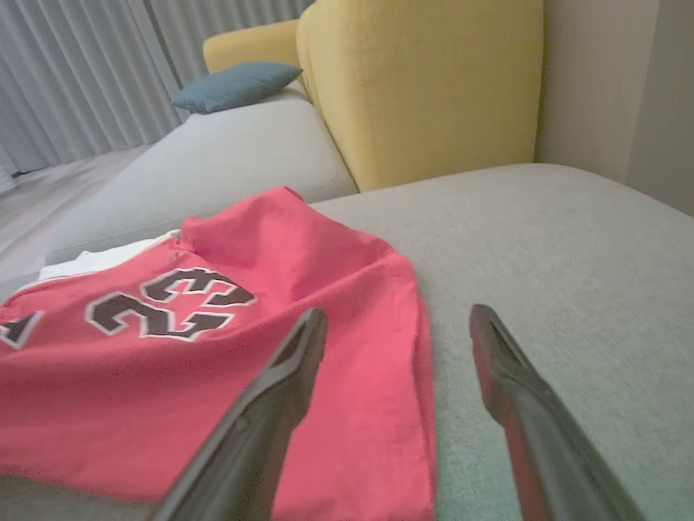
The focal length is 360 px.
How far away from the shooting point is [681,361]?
0.551ft

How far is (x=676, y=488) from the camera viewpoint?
122mm

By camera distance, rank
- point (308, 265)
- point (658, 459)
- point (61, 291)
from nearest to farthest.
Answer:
point (658, 459), point (308, 265), point (61, 291)

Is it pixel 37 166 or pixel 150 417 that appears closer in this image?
pixel 150 417

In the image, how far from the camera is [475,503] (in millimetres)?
142

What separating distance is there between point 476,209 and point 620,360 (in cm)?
21.4

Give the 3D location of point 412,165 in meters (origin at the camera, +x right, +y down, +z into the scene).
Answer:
(0.107, -0.154, 0.584)

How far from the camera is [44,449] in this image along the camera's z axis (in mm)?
175

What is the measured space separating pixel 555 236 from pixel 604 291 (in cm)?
8.1

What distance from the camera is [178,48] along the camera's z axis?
3.27 meters

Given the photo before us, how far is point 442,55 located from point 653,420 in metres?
0.51

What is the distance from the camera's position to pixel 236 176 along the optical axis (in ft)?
2.33

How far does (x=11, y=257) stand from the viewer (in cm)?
168.6

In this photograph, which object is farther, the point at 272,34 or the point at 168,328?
the point at 272,34

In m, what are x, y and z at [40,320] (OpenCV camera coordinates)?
(-0.169, 0.033, 0.212)

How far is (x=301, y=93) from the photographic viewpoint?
179.1 cm

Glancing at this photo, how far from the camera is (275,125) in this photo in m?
1.07

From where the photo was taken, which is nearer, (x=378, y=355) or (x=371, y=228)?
(x=378, y=355)

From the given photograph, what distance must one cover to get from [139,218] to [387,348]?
602mm

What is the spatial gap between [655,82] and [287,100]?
4.510 ft

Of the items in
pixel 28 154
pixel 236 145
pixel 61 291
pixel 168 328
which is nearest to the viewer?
pixel 168 328

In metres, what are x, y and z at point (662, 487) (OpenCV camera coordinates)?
(0.132, 0.095, 0.124)

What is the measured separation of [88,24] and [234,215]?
3.85 metres
